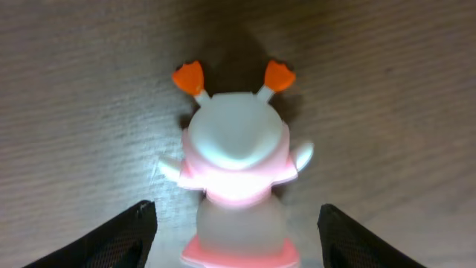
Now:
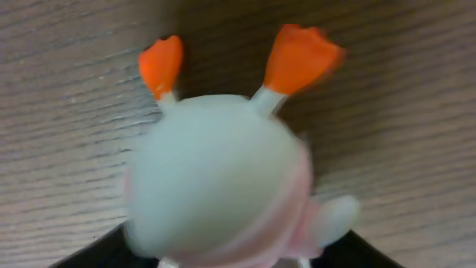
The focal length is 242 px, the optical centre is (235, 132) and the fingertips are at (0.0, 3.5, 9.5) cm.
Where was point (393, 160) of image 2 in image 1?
[327, 139]
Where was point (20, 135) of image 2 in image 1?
[77, 129]
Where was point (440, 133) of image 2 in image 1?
[353, 122]
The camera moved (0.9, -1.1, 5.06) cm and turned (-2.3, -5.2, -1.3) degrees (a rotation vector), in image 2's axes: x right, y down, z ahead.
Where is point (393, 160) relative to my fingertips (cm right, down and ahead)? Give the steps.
Match in image 1: (327, 139)
Lens distortion: small
Without the rotation = (327, 139) rotated by (2.3, 5.2, 1.3) degrees = (353, 132)
Parallax in x = 353 - 393 = -40 px
Pixels from centre = 353 - 235 = 118 px
Depth = (focal length * move right - pixels from centre * move ahead) / parallax = (242 * 0.9 - 118 * 5.06) / (-40) = (217.8 - 597.08) / (-40) = -379.28 / (-40) = 9.5 cm
Right of the camera = (x - centre x) * depth / focal length = (393 - 235) * 9.5 / 242 = 6.2 cm
Down from the camera = (y - centre y) * depth / focal length = (160 - 132) * 9.5 / 242 = 1.1 cm
Offset = (right, down, depth) - fingertips = (6.2, 1.1, 9.5) - (0.0, 3.5, 9.5) = (6.2, -2.4, 0.0) cm
Would closing now pinch that exact spot? no
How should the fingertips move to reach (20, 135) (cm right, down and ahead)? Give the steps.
Match in image 1: (77, 129)
Lens distortion: small
Without the rotation = (77, 129) rotated by (2.3, 5.2, 1.3) degrees = (107, 117)
Parallax in x = 107 - 20 = 87 px
Pixels from centre = 107 - 235 = -128 px
Depth = (focal length * move right - pixels from centre * move ahead) / parallax = (242 * 0.9 - (-128) * 5.06) / 87 = (217.8 - (-647.68)) / 87 = 865.48 / 87 = 9.9 cm
Right of the camera: about -9.0 cm
Down from the camera: about 0.1 cm
Offset = (right, down, depth) - fingertips = (-9.0, 0.1, 9.9) - (0.0, 3.5, 9.5) = (-9.0, -3.4, 0.4) cm
Would closing now pinch that exact spot? no
